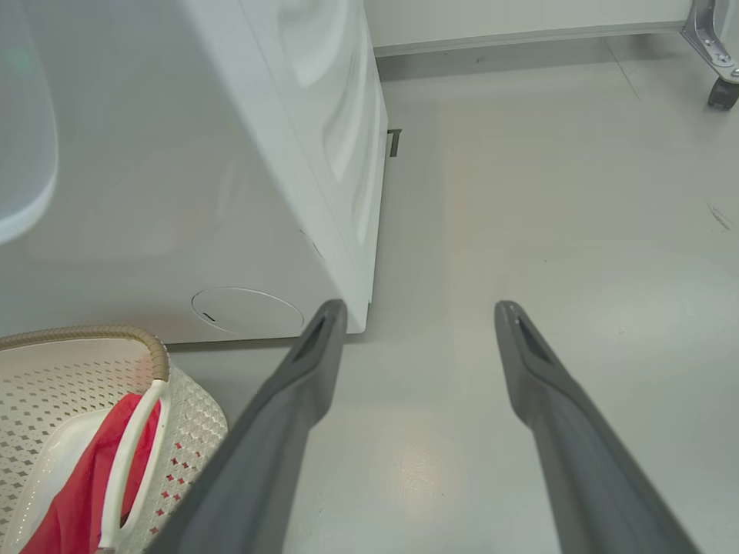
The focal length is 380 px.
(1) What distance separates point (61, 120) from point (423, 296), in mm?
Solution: ~353 mm.
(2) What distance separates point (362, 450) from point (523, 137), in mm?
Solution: ~524 mm.
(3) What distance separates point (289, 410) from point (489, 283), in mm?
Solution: ~407 mm.
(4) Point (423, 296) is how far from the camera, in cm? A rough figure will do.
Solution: ~45 cm.
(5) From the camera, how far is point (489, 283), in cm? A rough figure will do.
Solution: ~44 cm.
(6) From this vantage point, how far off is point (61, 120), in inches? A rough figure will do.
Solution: ~8 in.
